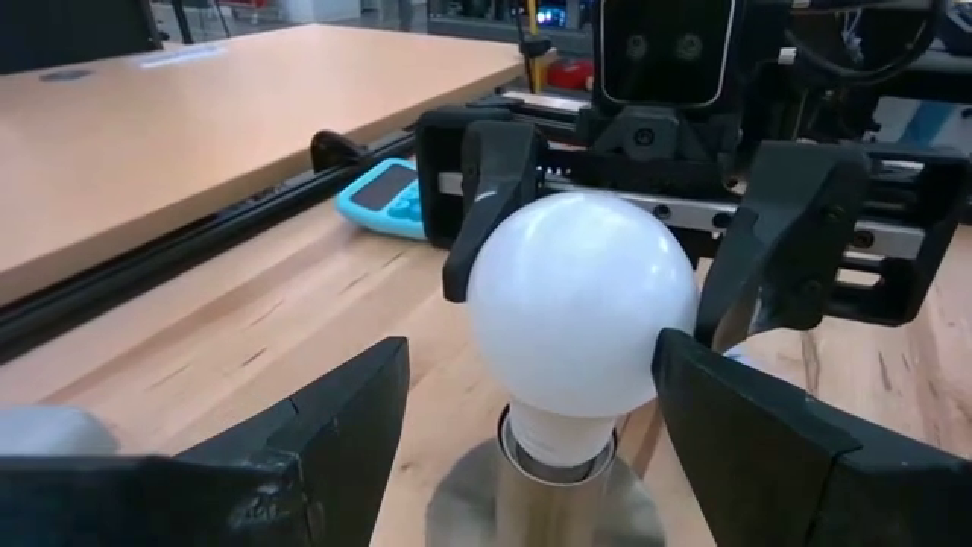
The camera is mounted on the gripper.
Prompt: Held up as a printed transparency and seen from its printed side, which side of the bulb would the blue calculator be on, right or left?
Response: Left.

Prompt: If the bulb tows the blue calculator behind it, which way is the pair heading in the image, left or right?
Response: Right.

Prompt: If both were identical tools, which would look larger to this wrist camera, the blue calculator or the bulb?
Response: The bulb.

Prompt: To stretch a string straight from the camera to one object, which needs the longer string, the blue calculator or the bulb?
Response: The blue calculator.

